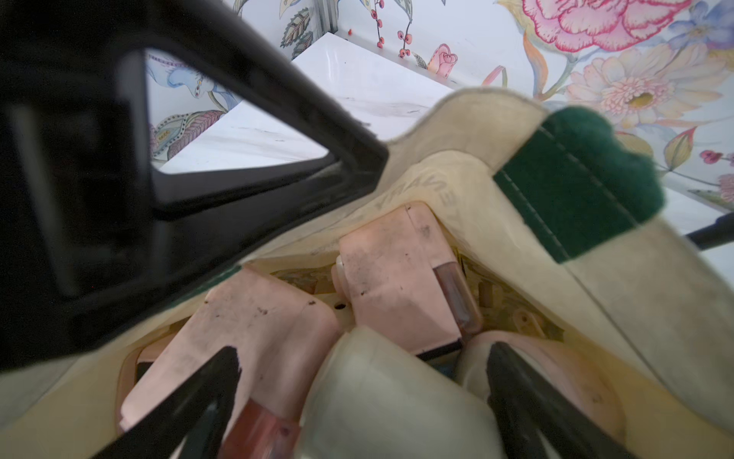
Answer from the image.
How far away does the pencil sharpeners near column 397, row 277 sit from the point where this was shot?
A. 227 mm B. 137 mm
B
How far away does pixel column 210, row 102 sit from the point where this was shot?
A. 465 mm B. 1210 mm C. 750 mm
A
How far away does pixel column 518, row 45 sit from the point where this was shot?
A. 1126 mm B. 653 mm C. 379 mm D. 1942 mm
C
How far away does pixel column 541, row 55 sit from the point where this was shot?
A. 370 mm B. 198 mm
A
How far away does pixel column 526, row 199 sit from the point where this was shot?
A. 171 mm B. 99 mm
B
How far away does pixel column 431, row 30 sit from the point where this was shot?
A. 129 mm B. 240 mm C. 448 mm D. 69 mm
C
